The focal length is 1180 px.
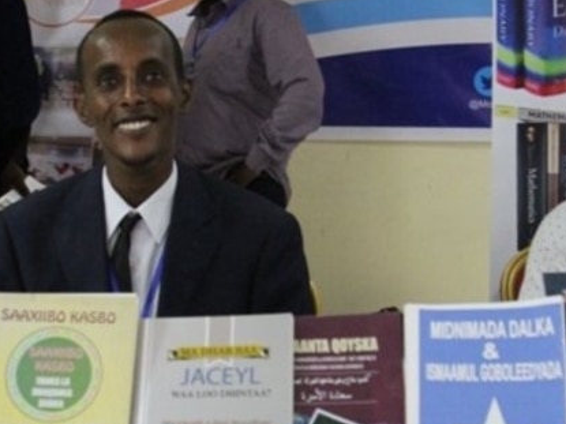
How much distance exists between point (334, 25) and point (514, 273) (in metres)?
1.55

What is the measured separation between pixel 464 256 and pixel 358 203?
0.43m

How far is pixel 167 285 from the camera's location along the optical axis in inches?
72.0

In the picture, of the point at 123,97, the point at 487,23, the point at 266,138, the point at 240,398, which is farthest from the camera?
the point at 487,23

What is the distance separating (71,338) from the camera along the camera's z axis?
4.74 ft

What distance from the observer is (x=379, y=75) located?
4.09 m

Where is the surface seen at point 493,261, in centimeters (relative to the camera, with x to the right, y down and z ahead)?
(54, 12, 302)

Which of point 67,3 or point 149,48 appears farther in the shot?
point 67,3

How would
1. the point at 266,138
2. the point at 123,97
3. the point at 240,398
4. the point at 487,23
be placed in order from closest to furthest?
the point at 240,398
the point at 123,97
the point at 266,138
the point at 487,23

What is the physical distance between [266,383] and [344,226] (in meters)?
2.80

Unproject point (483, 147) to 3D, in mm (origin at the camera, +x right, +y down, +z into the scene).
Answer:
(699, -223, 4112)

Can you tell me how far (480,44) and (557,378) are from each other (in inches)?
109

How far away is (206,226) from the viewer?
1.89 metres

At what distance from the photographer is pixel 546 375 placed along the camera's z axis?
1428 millimetres

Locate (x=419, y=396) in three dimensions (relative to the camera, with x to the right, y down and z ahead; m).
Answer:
(0.16, 0.22, 1.43)

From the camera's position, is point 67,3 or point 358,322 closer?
point 358,322

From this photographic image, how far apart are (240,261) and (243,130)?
1.73 m

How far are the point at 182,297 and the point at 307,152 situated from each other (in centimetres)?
236

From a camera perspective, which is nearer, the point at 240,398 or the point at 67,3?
the point at 240,398

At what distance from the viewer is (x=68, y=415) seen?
4.65 feet

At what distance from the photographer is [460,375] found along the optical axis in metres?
1.43

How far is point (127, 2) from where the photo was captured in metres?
3.81

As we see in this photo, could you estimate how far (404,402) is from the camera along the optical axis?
144cm
